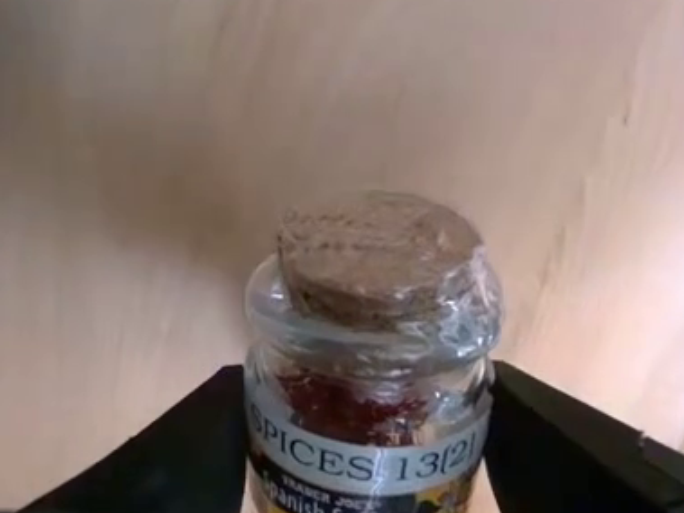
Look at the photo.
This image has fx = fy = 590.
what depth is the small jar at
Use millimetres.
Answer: ~79 millimetres
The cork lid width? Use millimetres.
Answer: ~30 millimetres
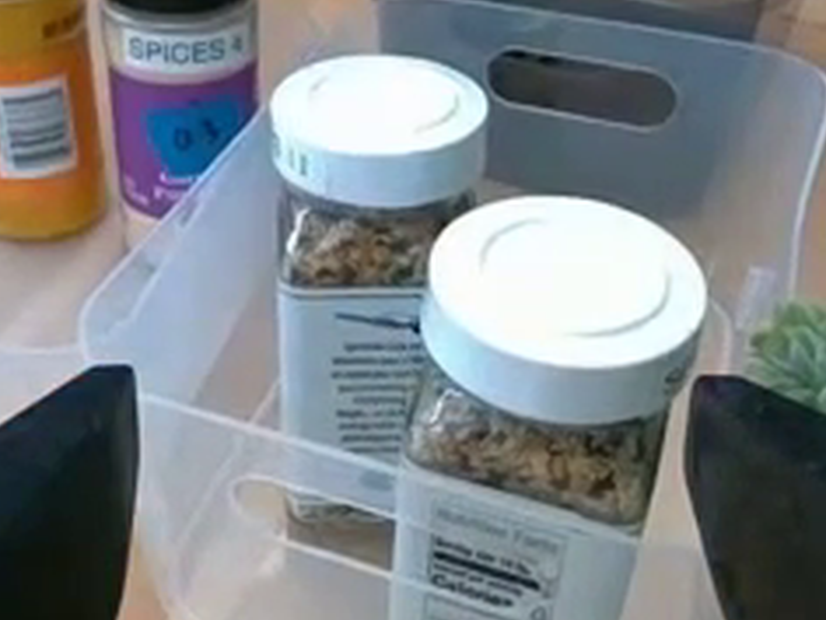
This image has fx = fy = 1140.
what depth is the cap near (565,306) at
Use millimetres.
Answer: ~178 millimetres
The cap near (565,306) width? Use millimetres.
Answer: ~42 millimetres
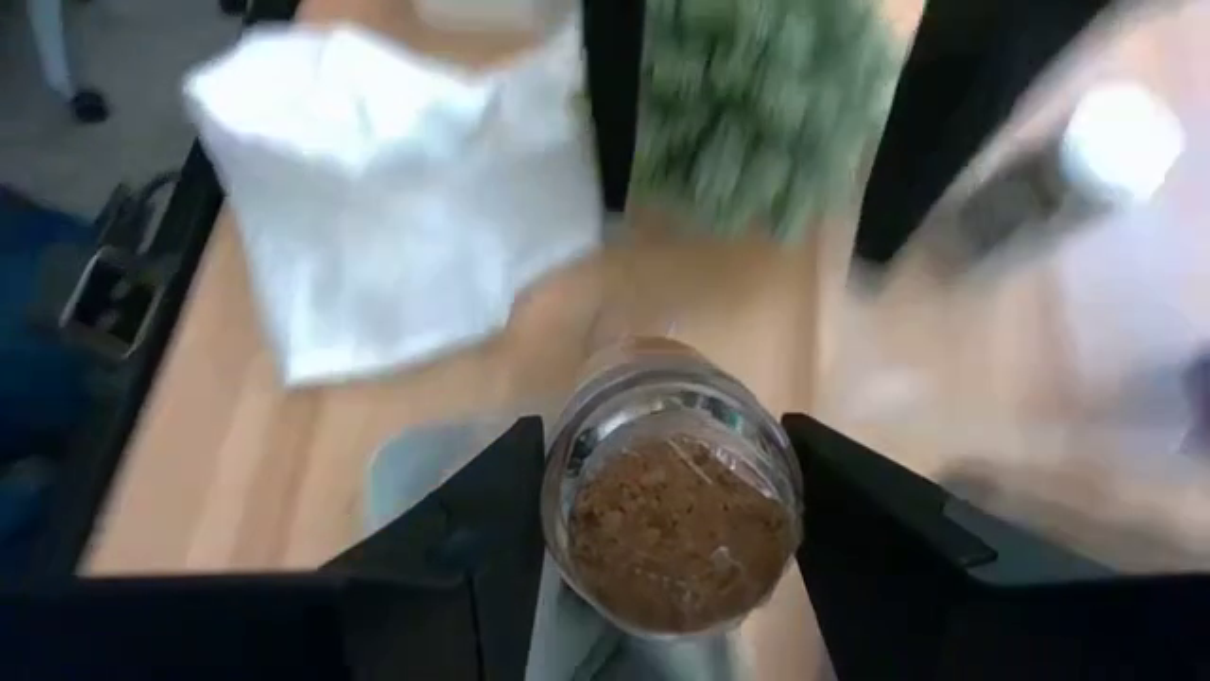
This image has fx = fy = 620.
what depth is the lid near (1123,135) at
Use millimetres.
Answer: ~263 millimetres
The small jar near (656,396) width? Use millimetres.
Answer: ~38 millimetres
